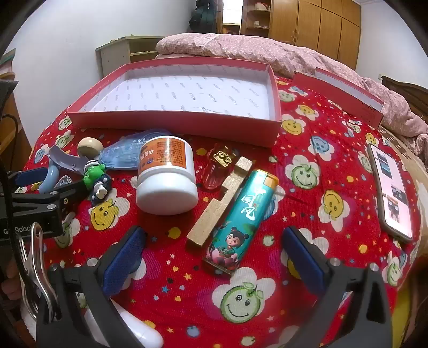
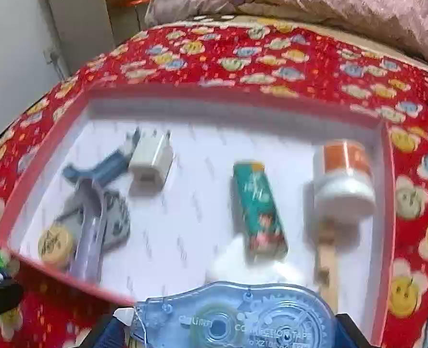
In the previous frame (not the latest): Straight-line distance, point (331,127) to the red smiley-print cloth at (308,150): 0.081 metres.
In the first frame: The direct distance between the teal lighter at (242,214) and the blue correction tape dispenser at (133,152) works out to 0.107 metres.
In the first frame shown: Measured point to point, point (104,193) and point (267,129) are 0.151 metres apart.
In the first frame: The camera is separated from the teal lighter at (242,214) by 0.107 metres.
